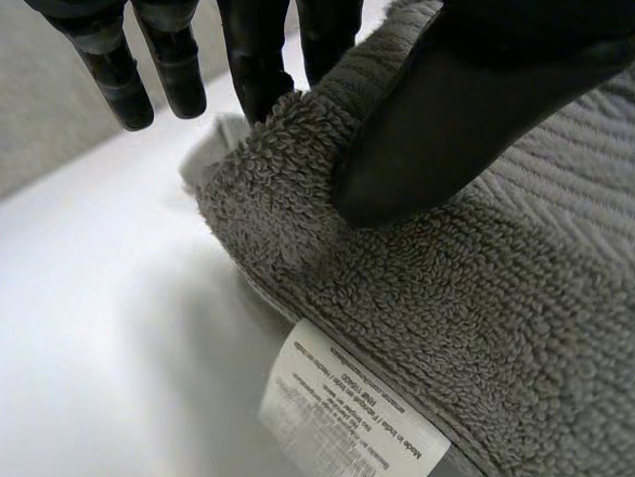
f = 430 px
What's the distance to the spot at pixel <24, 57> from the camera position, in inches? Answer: Somewhere near 19.3in.
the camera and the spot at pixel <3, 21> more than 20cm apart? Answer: Yes
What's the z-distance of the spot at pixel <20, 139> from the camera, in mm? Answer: Maybe 508mm.
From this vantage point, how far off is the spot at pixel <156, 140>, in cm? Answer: It's roughly 51.3cm from the lens.
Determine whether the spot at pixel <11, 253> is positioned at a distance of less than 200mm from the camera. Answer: No
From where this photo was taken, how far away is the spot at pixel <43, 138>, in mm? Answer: 524mm.
